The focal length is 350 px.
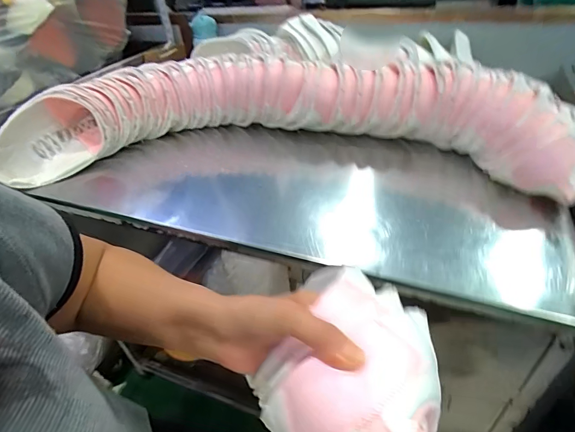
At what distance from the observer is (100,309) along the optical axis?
34.1cm

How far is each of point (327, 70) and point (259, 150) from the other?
23.9 cm

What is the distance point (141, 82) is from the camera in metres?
0.79

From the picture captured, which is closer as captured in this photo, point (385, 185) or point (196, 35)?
point (385, 185)

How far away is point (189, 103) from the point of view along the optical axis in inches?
32.20

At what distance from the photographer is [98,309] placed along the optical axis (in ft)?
1.12

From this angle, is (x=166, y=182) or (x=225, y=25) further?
(x=225, y=25)

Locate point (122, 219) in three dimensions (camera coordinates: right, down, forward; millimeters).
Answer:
(-292, 6, 634)

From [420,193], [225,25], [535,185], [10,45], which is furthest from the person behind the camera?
[225,25]

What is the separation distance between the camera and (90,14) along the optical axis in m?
1.03

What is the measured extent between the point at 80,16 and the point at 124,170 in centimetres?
55.5

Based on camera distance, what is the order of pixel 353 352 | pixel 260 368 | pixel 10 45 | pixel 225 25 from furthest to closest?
pixel 225 25, pixel 10 45, pixel 260 368, pixel 353 352

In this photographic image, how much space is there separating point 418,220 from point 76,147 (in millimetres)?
737

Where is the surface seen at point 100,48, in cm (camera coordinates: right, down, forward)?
(-55.8, -50.1, 106.6)

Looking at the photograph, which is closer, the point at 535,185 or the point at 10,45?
the point at 535,185

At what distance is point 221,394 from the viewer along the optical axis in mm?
1031

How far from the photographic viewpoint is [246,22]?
3.351ft

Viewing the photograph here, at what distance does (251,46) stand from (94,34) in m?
0.48

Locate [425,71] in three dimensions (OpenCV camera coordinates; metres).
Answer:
(0.262, -0.273, 0.652)

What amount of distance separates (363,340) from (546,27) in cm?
94.5

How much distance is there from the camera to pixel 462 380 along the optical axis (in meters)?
0.54

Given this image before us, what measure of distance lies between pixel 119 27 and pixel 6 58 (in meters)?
0.39

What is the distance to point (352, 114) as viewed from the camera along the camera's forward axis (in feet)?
2.35
